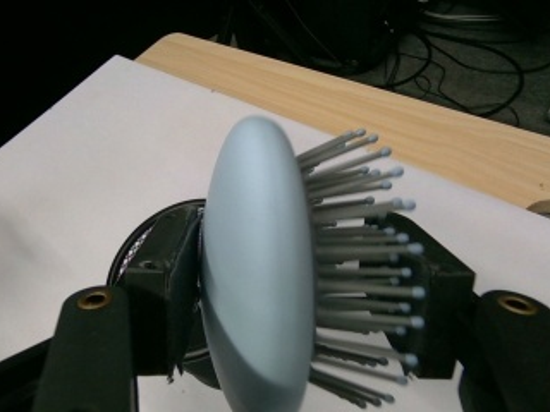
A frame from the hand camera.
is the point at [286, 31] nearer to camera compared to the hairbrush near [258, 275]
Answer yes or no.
no

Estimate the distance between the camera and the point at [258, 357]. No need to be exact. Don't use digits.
seven centimetres

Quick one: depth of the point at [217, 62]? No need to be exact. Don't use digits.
fifty centimetres

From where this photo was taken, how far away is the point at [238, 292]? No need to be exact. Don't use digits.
seven centimetres

